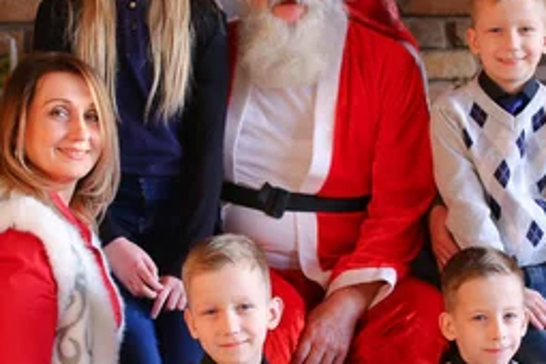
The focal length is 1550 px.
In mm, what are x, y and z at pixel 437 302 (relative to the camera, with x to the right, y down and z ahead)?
(359, 263, 3379)

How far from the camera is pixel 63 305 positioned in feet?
9.53

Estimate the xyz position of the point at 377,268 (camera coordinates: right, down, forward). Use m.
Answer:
(0.23, 0.19, 3.40)

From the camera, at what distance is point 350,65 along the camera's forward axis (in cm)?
360

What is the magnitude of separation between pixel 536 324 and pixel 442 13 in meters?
1.44

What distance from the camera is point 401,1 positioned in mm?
4552

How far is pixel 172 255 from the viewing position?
3424 mm

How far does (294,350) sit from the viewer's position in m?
3.32

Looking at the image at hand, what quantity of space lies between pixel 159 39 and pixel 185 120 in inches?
7.6

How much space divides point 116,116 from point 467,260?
87cm

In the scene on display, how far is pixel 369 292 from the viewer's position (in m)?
3.43

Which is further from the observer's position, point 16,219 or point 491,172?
point 491,172

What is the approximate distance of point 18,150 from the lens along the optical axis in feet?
9.73

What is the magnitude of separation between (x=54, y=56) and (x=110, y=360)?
60 centimetres

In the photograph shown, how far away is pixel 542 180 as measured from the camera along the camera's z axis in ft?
11.3

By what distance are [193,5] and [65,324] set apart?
37.1 inches

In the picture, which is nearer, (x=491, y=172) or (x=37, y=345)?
(x=37, y=345)

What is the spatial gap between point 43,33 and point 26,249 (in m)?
0.76

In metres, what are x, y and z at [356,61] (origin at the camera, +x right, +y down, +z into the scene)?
(0.19, -0.28, 3.60)

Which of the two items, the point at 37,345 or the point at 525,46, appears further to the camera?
the point at 525,46

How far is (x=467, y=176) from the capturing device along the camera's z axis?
11.2 ft
